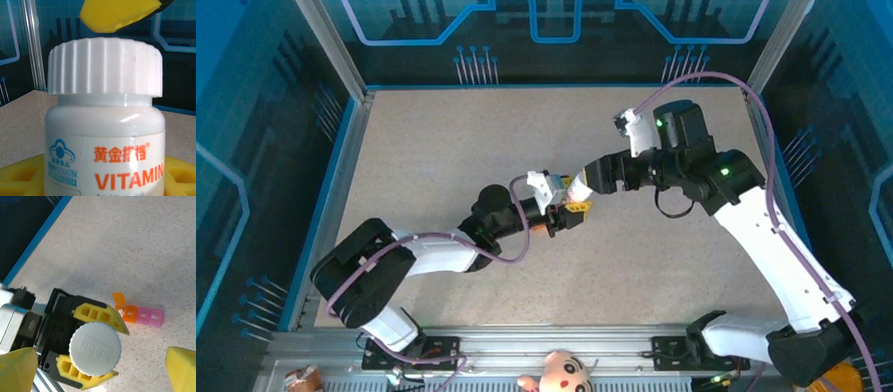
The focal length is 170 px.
Operator: Which lies at a shorter distance from the camera: the white vitamin bottle near (104, 124) or the spot at (42, 103)?
Robot: white vitamin bottle near (104, 124)
Operator: So how much further back is the spot at (36, 53) than the spot at (92, 36), then? [mm]
Robot: 101
Operator: Need depth of the spot at (113, 27) from the camera. [mm]
Robot: 117
Operator: Please determine how far apart the spot at (15, 60) and the white vitamin bottle near (104, 124) are. [mm]
Robot: 725
